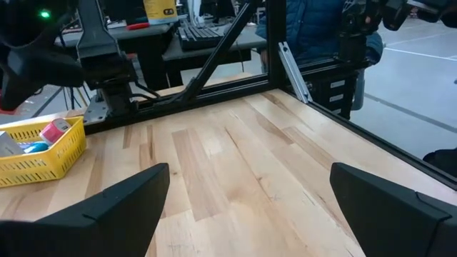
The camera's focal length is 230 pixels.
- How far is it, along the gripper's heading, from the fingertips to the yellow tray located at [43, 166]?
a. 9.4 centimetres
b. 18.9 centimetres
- b
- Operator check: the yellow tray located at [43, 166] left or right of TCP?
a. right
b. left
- b
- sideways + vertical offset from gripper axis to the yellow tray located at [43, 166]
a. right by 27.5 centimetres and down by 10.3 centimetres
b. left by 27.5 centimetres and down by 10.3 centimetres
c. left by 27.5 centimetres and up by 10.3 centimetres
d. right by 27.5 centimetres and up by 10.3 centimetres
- b
